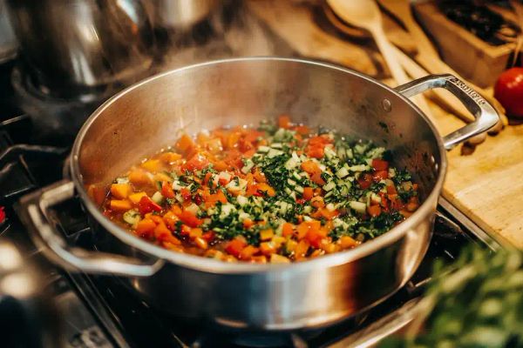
measured depth of the pot handle at x=58, y=244 ... 51 centimetres
